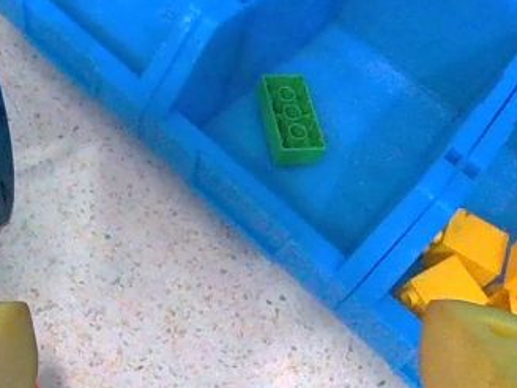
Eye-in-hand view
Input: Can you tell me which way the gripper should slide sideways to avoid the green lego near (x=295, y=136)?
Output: Left.
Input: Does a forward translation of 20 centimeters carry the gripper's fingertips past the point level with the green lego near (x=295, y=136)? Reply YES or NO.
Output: NO.
